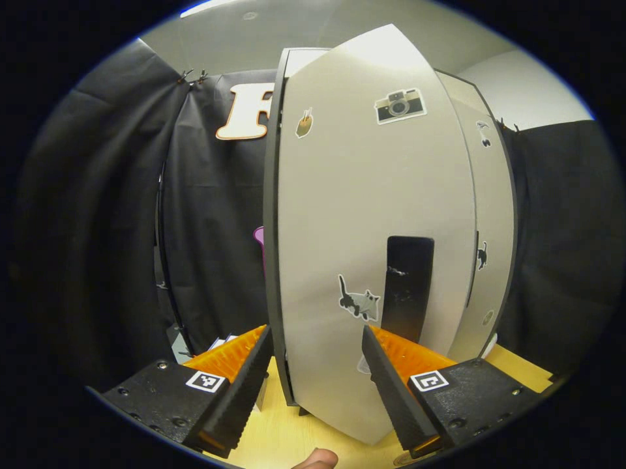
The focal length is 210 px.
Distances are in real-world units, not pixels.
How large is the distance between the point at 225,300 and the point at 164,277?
0.238 metres

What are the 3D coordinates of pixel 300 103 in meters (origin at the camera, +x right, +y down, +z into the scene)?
(-0.019, -0.220, 0.252)

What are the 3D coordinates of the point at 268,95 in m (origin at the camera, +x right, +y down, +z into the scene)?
(-0.166, -0.584, 0.596)

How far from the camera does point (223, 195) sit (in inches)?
24.74

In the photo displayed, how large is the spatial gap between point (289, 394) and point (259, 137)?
82.5 centimetres

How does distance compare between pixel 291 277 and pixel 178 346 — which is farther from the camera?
pixel 178 346

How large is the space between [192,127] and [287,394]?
0.971 metres

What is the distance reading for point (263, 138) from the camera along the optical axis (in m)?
0.616

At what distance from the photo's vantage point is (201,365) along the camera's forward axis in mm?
76

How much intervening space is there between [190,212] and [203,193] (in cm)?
8.7

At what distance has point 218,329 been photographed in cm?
64.9

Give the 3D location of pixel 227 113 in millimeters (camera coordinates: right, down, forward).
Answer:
(-311, -498, 591)

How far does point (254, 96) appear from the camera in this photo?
58.9 centimetres

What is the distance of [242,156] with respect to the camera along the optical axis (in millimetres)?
619

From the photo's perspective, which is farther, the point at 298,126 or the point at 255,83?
the point at 255,83

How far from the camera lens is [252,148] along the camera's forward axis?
0.618 meters

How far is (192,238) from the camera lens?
24.23 inches

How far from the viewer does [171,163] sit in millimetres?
558

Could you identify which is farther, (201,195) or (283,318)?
(201,195)

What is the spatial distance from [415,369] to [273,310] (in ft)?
0.829

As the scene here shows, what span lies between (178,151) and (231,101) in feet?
0.936
